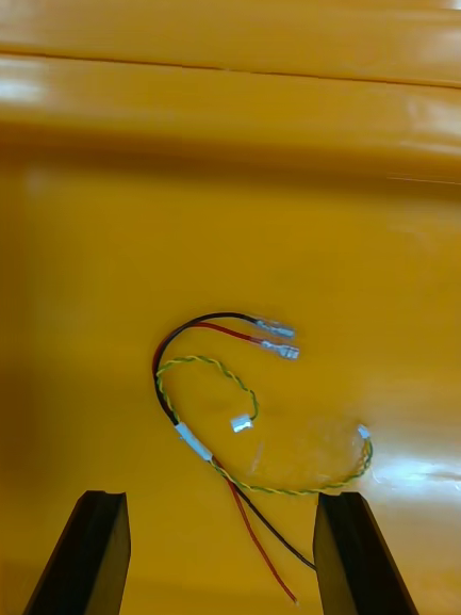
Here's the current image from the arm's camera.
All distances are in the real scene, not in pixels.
Distance between point x=185, y=94 and point x=164, y=74 please -> 0.7 cm
How far from the camera would you say point x=457, y=528 is? -> 21.7 cm
From the camera's point of view, which is nearer: point x=164, y=74 or point x=20, y=495? -> Point x=164, y=74
